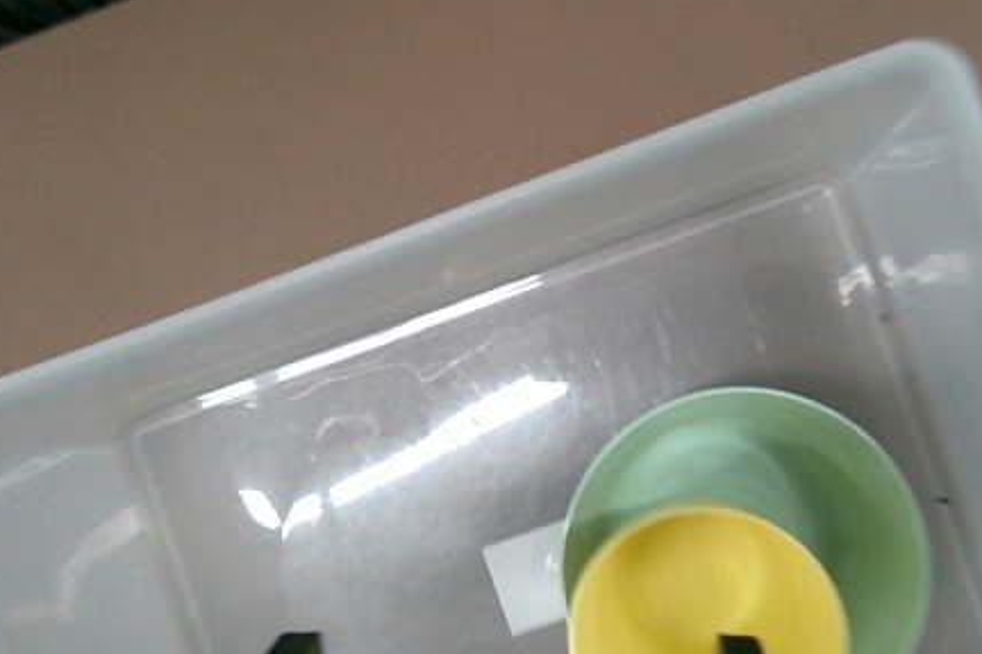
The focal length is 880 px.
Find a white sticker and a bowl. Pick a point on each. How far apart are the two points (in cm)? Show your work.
White sticker: pixel (521, 580), depth ≈ 33.8 cm
Bowl: pixel (769, 466), depth ≈ 32.8 cm
Offset across the image ≈ 10.3 cm
Depth offset = 33.8 − 32.8 = 1.0 cm
Distance = √(offset across the image² + depth offset²) = √(10.3² + 1.0²) = 10.3 cm
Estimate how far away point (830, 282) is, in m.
0.332
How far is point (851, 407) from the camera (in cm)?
33.2
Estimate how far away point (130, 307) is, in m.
0.348
